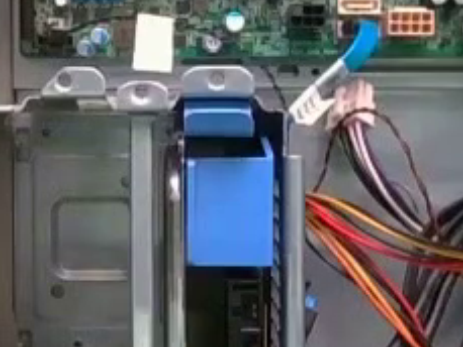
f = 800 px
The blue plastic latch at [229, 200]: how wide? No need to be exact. 21 millimeters
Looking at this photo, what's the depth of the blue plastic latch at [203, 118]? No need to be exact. 188 millimeters
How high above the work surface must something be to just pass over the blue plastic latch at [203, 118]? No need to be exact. 161 millimeters
